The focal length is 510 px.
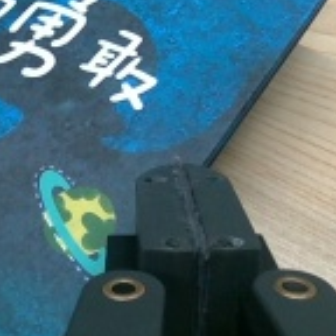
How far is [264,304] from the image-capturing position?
0.07 meters

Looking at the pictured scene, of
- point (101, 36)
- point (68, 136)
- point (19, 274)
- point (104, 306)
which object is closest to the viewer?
point (104, 306)

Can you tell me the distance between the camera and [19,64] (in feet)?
0.45

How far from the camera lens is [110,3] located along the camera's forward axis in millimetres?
154

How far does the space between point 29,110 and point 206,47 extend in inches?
1.94

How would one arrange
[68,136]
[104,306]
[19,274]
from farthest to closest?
[68,136], [19,274], [104,306]

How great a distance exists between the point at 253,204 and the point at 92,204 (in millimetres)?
55

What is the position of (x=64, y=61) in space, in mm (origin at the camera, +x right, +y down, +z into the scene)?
(-28, -29, 136)

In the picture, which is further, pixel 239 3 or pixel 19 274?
pixel 239 3

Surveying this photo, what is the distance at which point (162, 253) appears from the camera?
0.240ft

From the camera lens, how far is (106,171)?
0.352ft

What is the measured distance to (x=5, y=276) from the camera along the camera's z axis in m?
0.09

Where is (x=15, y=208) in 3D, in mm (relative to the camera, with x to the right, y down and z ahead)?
(-31, 8, 101)

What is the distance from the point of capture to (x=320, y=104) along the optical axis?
0.16 metres

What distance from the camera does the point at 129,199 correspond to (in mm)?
101

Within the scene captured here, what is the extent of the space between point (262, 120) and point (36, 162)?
7.3 centimetres

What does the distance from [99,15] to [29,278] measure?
8.8 centimetres

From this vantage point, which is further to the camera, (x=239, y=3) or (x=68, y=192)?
(x=239, y=3)

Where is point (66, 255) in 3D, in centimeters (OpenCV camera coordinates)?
(-1.9, 1.7, 9.5)

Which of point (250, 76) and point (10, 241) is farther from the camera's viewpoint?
point (250, 76)

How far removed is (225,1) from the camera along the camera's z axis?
151 mm

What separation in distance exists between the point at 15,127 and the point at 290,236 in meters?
0.07
